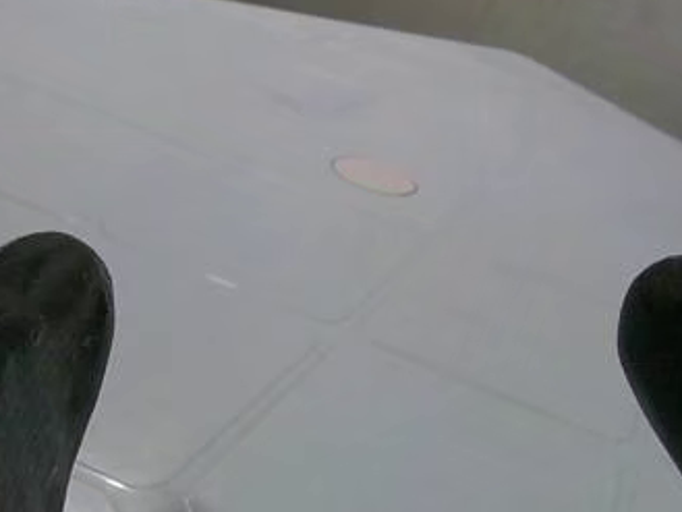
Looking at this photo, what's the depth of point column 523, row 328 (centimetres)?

I'd estimate 36.1 cm.

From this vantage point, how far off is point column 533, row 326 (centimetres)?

I'd estimate 36.5 cm.

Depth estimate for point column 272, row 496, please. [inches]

9.0 in, roughly.

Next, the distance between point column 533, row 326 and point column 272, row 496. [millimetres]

Close to 173 mm.

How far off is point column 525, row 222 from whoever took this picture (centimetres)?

It's about 47.2 cm away.

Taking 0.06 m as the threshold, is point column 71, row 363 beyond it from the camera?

yes

